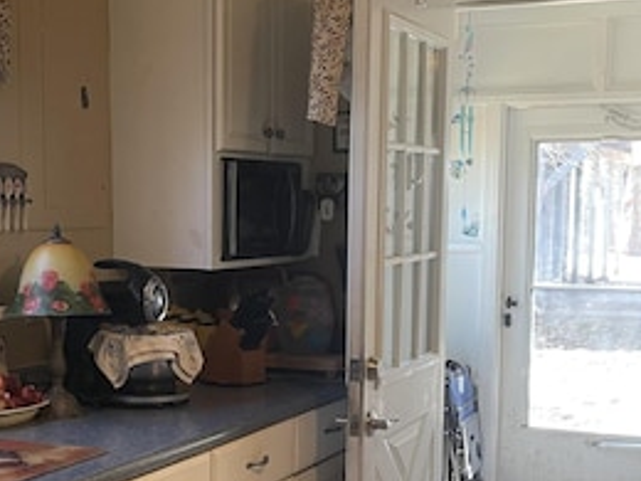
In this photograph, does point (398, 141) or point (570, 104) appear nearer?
point (398, 141)

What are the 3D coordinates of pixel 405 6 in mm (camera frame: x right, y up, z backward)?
(211, 584, -2982)

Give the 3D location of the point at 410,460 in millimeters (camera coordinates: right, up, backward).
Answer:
(249, -610, -3203)

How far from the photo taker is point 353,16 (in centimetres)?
279

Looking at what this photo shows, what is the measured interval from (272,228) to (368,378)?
0.69 metres

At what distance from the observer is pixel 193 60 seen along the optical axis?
3.07 meters

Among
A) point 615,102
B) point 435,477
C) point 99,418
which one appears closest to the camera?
point 99,418

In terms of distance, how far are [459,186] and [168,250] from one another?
217cm

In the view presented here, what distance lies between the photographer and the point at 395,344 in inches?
119

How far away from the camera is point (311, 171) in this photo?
3.67 m

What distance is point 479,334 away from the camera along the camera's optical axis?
5.03 m

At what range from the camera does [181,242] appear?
122 inches

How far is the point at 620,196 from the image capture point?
4897 millimetres

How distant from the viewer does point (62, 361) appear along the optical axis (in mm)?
2901

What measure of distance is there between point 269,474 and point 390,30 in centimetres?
112

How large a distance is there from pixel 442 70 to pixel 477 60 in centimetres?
167

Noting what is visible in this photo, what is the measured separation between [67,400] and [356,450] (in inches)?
27.8

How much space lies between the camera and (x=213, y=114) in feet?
10.1

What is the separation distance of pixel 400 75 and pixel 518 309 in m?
2.23

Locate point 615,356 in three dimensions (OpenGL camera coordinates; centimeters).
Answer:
(124, -49, -492)

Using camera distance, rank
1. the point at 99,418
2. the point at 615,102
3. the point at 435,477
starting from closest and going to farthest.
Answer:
1. the point at 99,418
2. the point at 435,477
3. the point at 615,102

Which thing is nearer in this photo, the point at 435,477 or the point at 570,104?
the point at 435,477

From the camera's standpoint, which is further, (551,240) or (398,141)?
(551,240)
